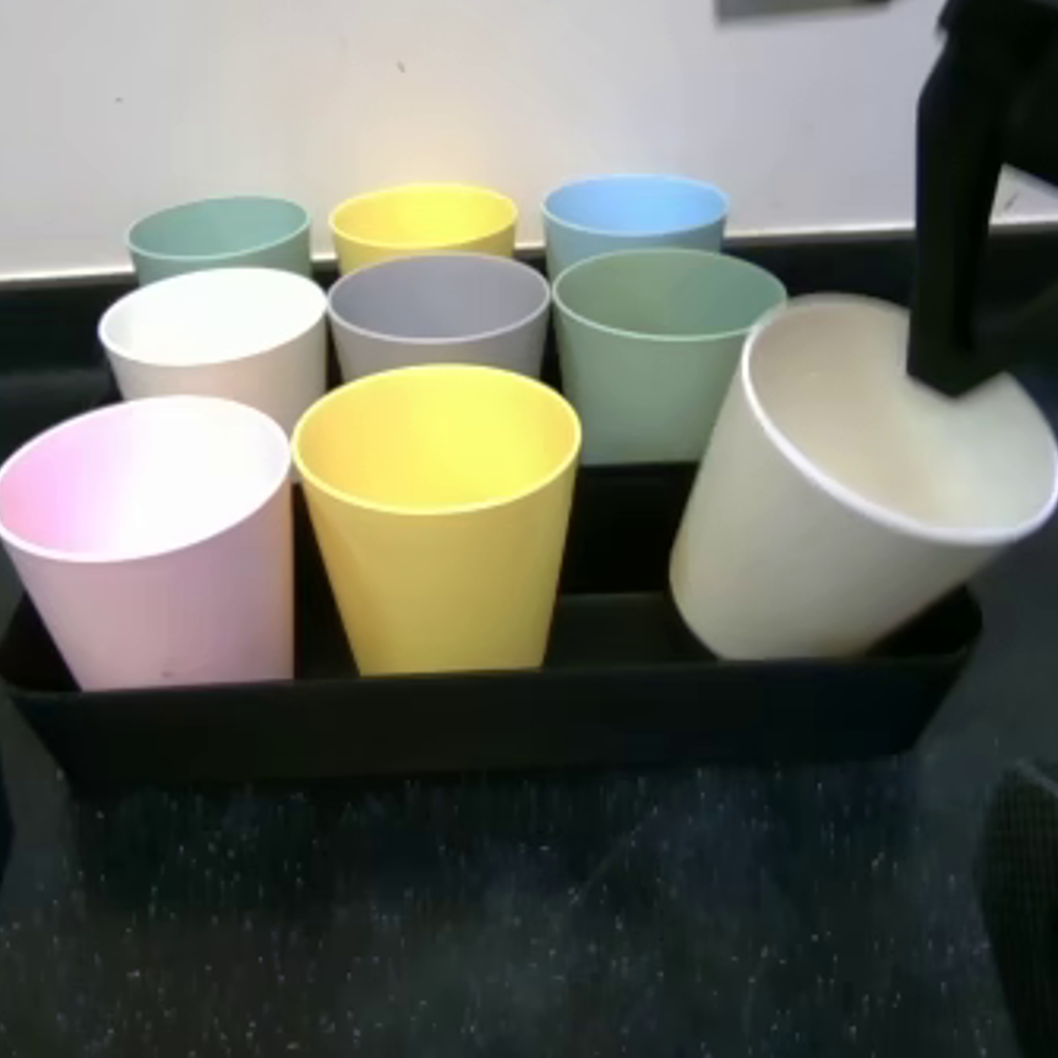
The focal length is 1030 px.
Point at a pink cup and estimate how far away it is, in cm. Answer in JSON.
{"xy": [140, 500], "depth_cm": 29.1}
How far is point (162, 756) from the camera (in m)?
0.282
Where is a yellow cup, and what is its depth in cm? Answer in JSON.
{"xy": [437, 446], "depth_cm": 30.7}
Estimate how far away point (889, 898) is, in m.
0.252
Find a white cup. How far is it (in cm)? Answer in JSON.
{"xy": [851, 446], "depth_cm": 28.0}
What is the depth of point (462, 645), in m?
0.275
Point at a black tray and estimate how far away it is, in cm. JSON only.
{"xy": [633, 699], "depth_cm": 27.0}
